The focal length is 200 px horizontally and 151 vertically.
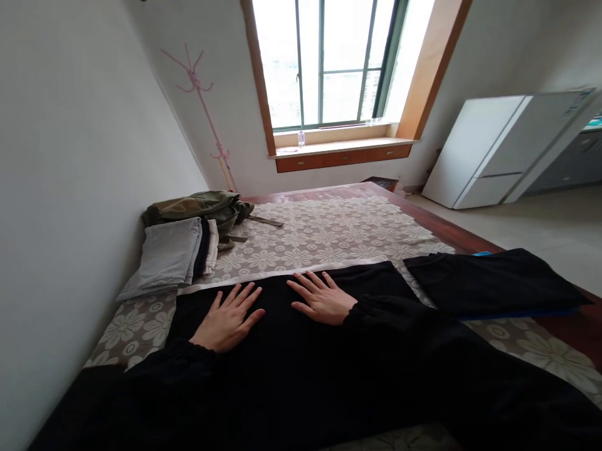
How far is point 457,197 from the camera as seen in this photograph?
2.207m

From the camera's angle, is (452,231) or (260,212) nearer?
(452,231)

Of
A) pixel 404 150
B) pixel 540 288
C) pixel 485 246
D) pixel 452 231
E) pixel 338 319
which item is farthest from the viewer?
pixel 404 150

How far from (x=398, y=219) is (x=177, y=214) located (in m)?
0.787

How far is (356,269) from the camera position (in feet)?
1.690

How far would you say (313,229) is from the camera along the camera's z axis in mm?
700

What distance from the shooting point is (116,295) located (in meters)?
0.458

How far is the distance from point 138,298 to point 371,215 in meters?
0.801

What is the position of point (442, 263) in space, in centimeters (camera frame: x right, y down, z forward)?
(33.8, 12.3, 50.0)

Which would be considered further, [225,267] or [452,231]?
[452,231]

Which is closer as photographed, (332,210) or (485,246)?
(485,246)

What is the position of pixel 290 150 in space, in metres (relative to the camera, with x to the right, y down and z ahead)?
(-0.116, -1.033, 2.017)

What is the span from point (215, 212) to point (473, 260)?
0.766m

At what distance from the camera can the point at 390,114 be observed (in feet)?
7.643

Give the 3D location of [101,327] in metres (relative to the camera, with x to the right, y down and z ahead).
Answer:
(-0.450, 0.306, 0.410)

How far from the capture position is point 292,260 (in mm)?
564

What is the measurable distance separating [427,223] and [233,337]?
2.399ft

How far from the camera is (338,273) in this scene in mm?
502

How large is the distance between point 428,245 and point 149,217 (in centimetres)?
90.9

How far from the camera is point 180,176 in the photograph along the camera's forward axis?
1.335m

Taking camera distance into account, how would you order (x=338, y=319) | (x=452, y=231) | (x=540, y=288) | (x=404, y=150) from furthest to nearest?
(x=404, y=150), (x=452, y=231), (x=540, y=288), (x=338, y=319)

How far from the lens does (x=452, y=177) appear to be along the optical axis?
7.152 feet

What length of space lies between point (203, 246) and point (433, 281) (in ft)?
1.953
